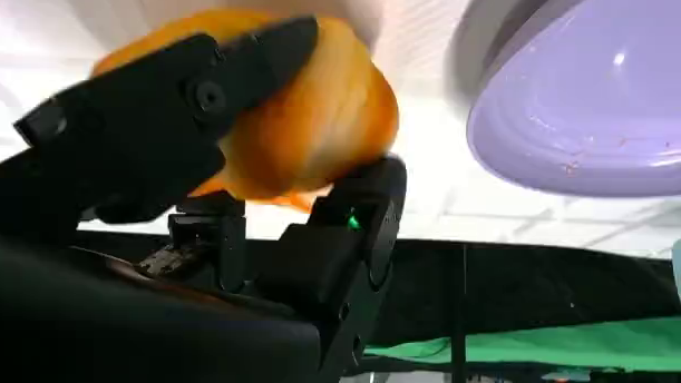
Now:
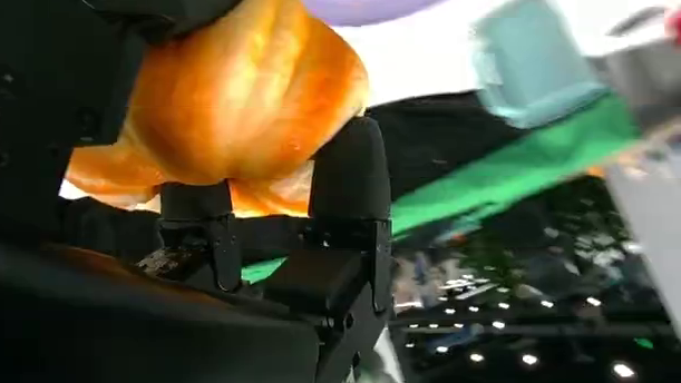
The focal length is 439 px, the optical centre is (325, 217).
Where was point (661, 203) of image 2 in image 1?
out of view
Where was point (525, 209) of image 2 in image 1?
[652, 378]
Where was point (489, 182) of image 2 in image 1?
[627, 350]
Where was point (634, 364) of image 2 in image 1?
out of view
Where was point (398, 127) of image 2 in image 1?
[539, 255]
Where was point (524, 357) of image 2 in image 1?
out of view
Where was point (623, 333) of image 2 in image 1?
out of view
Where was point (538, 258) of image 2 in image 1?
out of view
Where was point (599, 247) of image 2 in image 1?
out of view
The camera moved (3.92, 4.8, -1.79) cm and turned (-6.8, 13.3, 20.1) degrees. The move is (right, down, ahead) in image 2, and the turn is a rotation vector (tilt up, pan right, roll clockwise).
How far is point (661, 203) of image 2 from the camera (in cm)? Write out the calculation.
In image 1: out of view, so can't triangulate
Estimated depth ≈ 215.4 cm
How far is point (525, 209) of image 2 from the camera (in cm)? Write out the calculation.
In image 1: (652, 378)
Lens distortion: small
Corrected for the turn = (652, 378) rotated by (6.8, -13.3, -20.1) degrees = (532, 218)
Disparity in y = 218 - 209 = 9 px, too small to triangulate
Estimated depth ≈ 207.9 cm
